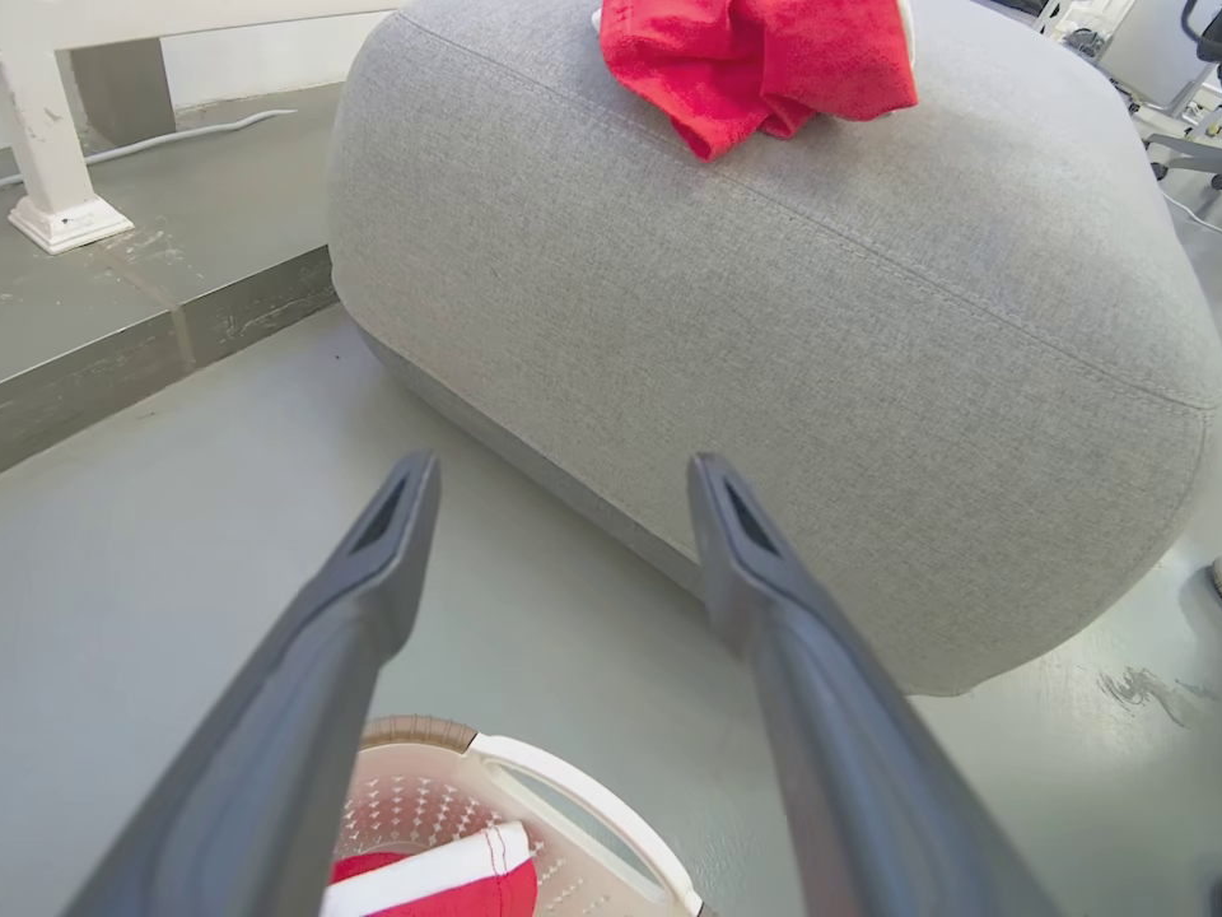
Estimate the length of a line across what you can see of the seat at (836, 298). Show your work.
Real size ≈ 50.4 cm
Endpoints: (349, 75), (1207, 469)
Size in pixels = √((1207 - 349)² + (469 - 75)²) = 944 px
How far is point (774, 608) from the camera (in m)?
0.077
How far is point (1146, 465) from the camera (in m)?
0.265
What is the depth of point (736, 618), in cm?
8.5
